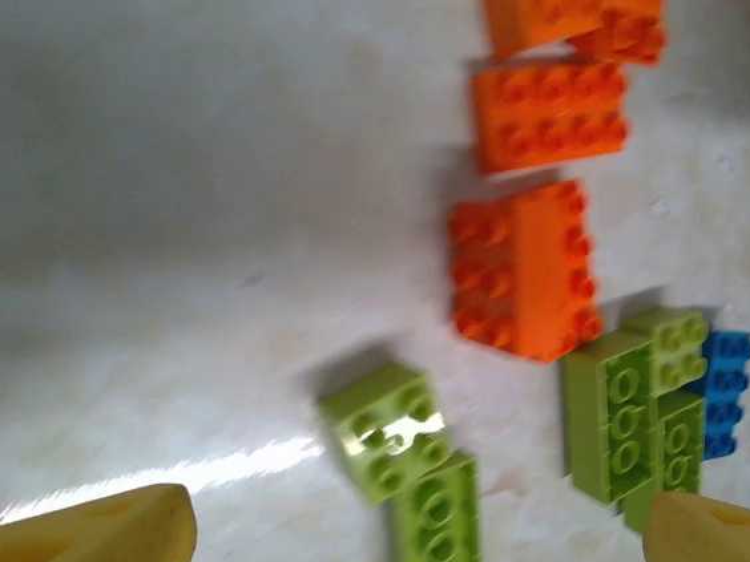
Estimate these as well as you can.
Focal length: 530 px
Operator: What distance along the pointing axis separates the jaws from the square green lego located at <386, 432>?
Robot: 52 millimeters.
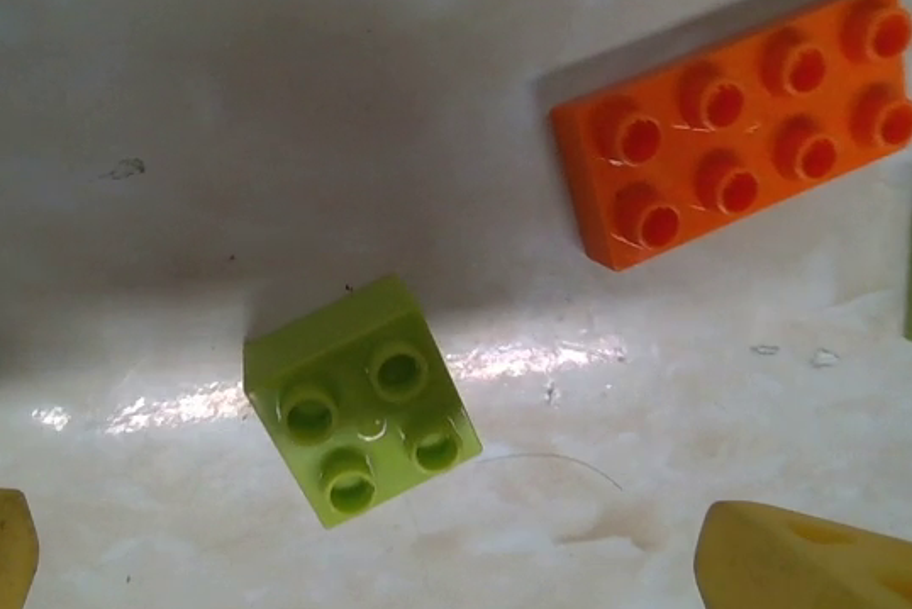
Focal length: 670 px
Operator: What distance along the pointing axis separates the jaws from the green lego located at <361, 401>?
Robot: 22 millimeters.
